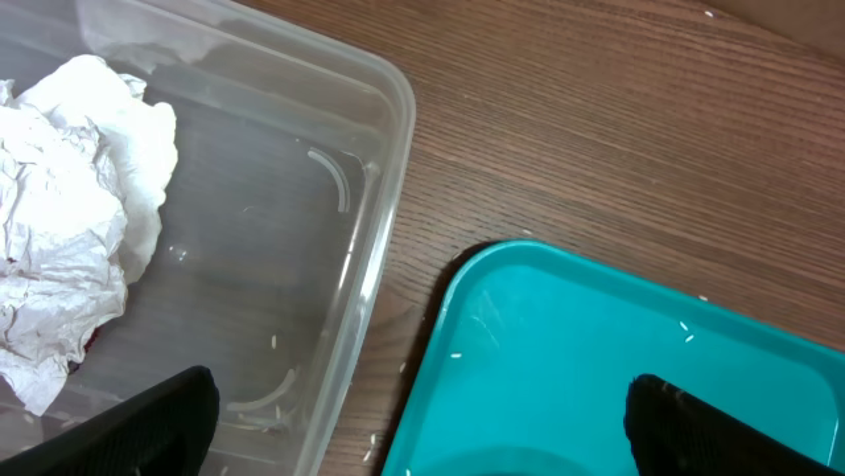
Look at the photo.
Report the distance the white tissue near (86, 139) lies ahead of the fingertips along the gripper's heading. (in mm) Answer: The white tissue near (86, 139) is 114 millimeters ahead.
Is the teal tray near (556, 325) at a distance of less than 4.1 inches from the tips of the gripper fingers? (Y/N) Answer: N
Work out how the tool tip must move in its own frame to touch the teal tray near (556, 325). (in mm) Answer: The TCP reaches the teal tray near (556, 325) after a tool-frame translation of 81 millimeters to the right, 90 millimeters down and 141 millimeters forward.
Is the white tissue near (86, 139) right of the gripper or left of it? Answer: I'm going with left.
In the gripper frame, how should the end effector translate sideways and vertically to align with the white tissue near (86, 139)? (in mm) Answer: Move the gripper 146 millimeters to the left and 30 millimeters up.
